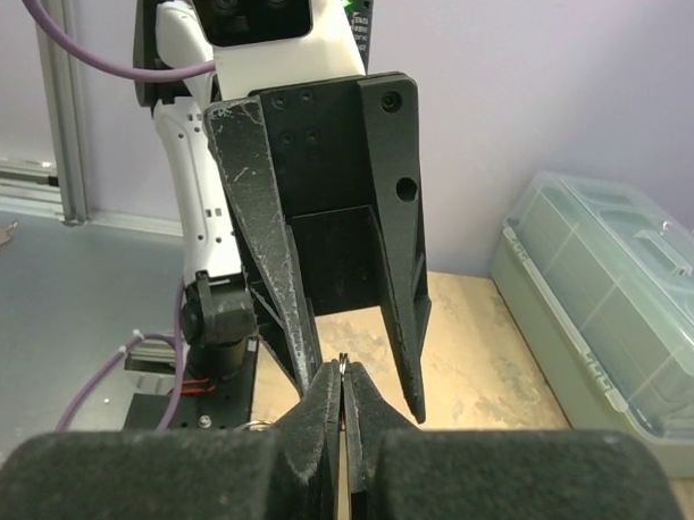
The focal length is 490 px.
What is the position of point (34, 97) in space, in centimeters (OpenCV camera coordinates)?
(-46.6, -24.3, 73.5)

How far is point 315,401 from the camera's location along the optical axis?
0.101m

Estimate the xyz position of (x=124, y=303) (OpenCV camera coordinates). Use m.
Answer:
(-0.293, 0.058, 0.648)

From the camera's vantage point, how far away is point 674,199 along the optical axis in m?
0.839

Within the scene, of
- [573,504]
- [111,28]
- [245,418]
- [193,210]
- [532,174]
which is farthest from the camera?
[532,174]

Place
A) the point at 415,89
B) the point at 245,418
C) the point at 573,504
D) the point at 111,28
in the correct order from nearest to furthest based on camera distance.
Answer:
the point at 573,504
the point at 415,89
the point at 245,418
the point at 111,28

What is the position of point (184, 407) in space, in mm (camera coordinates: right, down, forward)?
(-179, 162, 540)

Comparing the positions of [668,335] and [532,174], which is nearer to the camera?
[668,335]

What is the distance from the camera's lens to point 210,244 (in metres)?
0.503

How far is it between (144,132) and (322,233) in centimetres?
61.2

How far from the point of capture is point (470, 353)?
0.714 meters

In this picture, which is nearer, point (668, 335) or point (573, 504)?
point (573, 504)

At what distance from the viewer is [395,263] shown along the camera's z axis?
174mm

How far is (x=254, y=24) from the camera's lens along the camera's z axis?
184 mm

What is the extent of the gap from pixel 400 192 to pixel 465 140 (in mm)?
609

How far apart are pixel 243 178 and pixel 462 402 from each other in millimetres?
543

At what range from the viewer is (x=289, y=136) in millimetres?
190

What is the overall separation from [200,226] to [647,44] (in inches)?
25.72

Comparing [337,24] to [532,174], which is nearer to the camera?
[337,24]

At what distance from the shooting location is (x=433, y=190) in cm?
80.0

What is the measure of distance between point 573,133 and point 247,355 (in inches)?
23.03

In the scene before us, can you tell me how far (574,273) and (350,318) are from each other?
0.313 meters

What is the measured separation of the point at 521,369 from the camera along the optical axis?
709 millimetres
